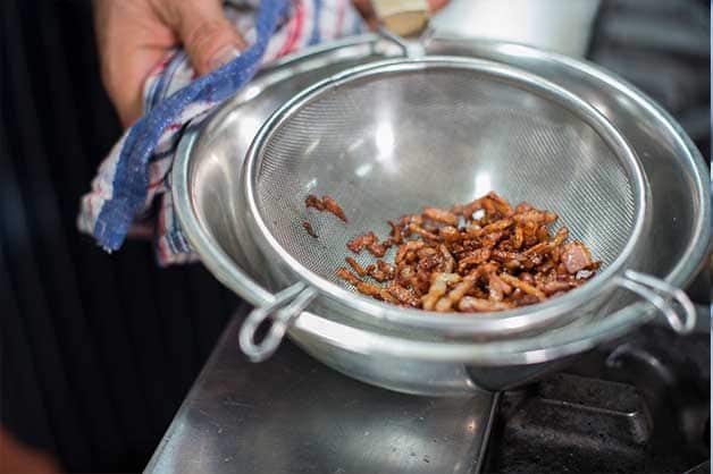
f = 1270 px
<question>Tell me the distance from the viewpoint to the metal sieve at pixel [438, 166].</question>
<answer>approximately 78.8 cm</answer>
<question>Measure how far the metal sieve at pixel [438, 166] and the point at [287, 406] are from each other.</question>
<answer>approximately 19.8 cm</answer>
<question>How far is the point at [200, 6] from me, looking through this camera?</question>
<answer>approximately 78.3 cm</answer>
